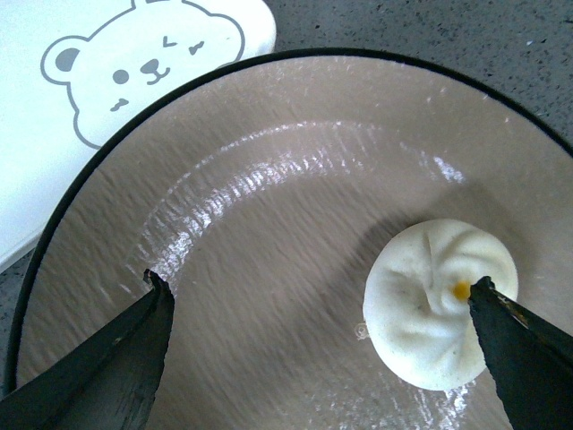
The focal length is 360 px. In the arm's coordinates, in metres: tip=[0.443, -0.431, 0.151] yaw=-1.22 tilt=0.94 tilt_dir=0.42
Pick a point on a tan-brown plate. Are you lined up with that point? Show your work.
Tan-brown plate: pixel (260, 187)
Going straight down, the gripper lands at: (315, 319)
Offset right in the picture ≈ -0.023 m
Offset up in the picture ≈ 0.054 m
Picture right, in the arm's axes = (cos(yaw), sin(yaw)) = (cos(-1.22), sin(-1.22)) = (0.344, -0.939)
Picture up, in the arm's axes = (-sin(yaw), cos(yaw)) = (0.939, 0.344)
Move = offset right * picture right + offset up * picture up = -0.023 * (0.344, -0.939) + 0.054 * (0.939, 0.344) = (0.043, 0.040) m
New position = tip + move = (0.443, -0.431) + (0.043, 0.040) = (0.486, -0.391) m
Length of the move = sqrt(0.043^2 + 0.040^2) = 0.059 m
Lined up (within 0.02 m)? 0.059 >= 0.02, so no
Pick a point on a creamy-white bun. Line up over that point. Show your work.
Creamy-white bun: pixel (418, 322)
Going straight down, the gripper lands at: (315, 319)
Offset right in the picture ≈ 0.034 m
Offset up in the picture ≈ -0.004 m
Picture right, in the arm's axes = (cos(yaw), sin(yaw)) = (cos(-1.22), sin(-1.22)) = (0.344, -0.939)
Picture up, in the arm's axes = (-sin(yaw), cos(yaw)) = (0.939, 0.344)
Move = offset right * picture right + offset up * picture up = 0.034 * (0.344, -0.939) + (-0.004) * (0.939, 0.344) = (0.008, -0.033) m
New position = tip + move = (0.443, -0.431) + (0.008, -0.033) = (0.451, -0.464) m
Length of the move = sqrt(0.008^2 + (-0.033)^2) = 0.034 m
Lined up before moving (within 0.02 m)? 0.034 >= 0.02, so no
